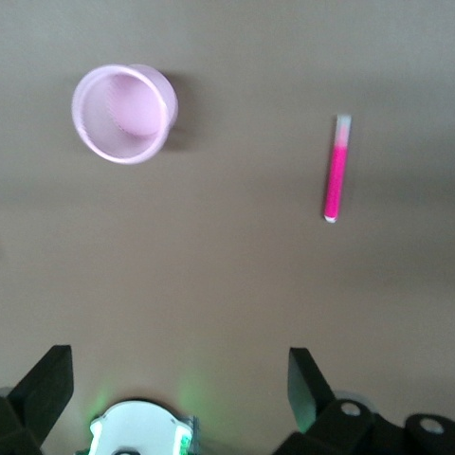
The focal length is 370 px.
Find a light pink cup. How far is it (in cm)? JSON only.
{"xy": [123, 104], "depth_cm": 42.7}
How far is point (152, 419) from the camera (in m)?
0.642
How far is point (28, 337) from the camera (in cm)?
61.0
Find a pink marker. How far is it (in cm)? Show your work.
Pixel: (343, 123)
Endpoints: (330, 222), (344, 115)
Size in pixels = √((344 − 330)² + (222 − 115)²) = 108 px
Actual size ≈ 13.3 cm
Depth = focal length × actual size / size in pixels = 370 × 13.3 / 108 = 45.6 cm
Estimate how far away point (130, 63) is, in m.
0.415
